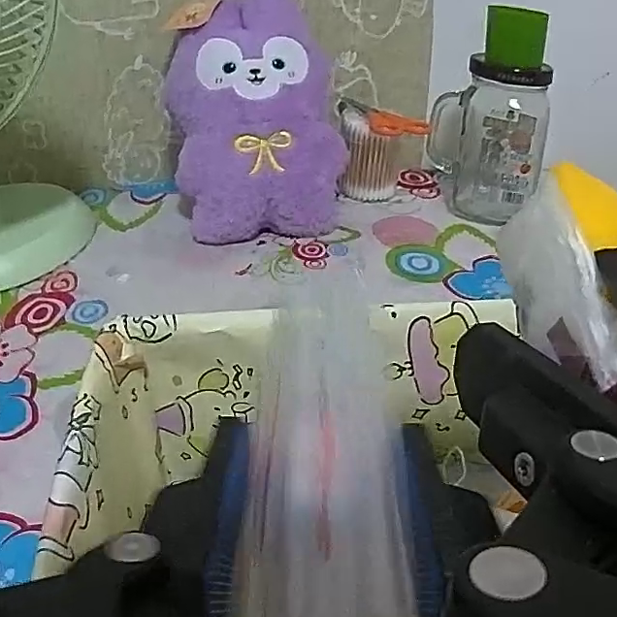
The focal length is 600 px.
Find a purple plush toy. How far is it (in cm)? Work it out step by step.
Pixel: (247, 87)
Edges: (179, 127), (327, 106)
Span in pixels = √((327 - 179)² + (127 - 106)²) = 149 px
Actual span ≈ 11.9 cm
Depth = focal length × actual span / span in pixels = 600 × 11.9 / 149 = 47.9 cm
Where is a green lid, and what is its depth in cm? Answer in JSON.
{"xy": [516, 31], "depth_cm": 42.6}
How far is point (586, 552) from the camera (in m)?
0.06
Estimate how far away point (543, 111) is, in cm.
46.1
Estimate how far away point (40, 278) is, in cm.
41.6
